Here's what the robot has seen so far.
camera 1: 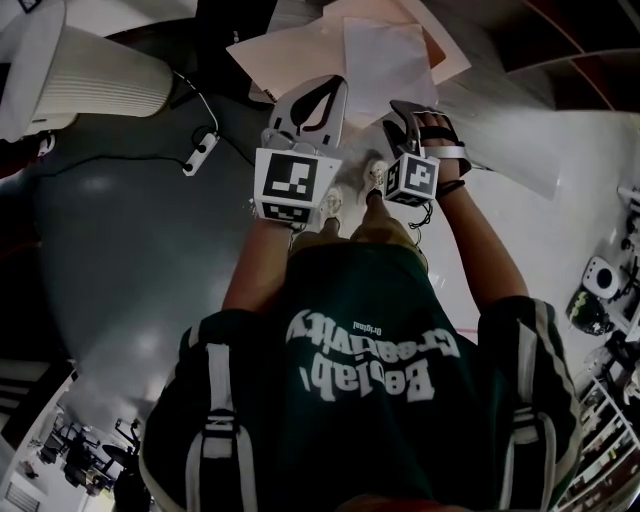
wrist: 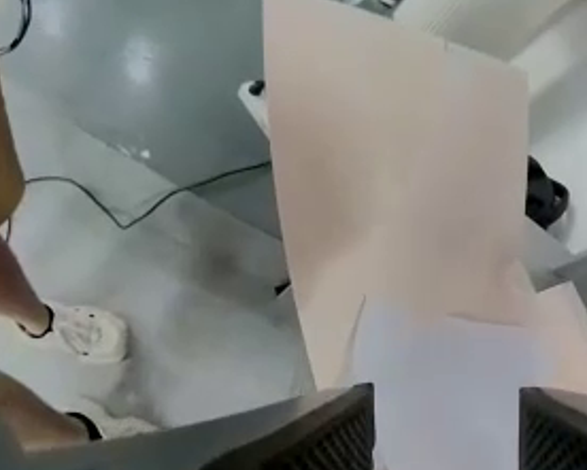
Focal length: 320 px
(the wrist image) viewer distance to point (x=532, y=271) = 29.3 cm.
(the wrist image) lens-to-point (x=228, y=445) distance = 6.4 cm.
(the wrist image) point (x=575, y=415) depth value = 5.1 cm.
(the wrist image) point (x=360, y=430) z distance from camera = 9.5 cm.
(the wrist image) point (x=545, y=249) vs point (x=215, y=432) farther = Point (x=545, y=249).
